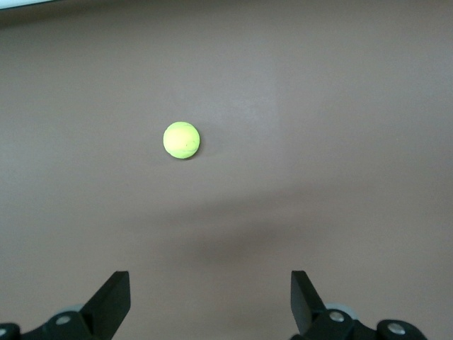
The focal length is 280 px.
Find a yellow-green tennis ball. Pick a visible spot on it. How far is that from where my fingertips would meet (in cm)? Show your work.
Where the fingertips would meet: at (211, 276), depth ≈ 16.4 cm
Yellow-green tennis ball: at (181, 137), depth ≈ 52.6 cm
Ahead = object depth - fingertip depth = 52.6 - 16.4 = 36.2 cm
Right of the fingertips ≈ -8.0 cm
Down from the fingertips ≈ -13.0 cm
Total distance = sqrt(ahead^2 + right^2 + down^2) = sqrt(36.2^2 + (-8.0)^2 + (-13.0)^2) = 39.3 cm
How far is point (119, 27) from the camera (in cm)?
54.7
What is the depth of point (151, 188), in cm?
57.1
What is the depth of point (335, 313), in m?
0.105
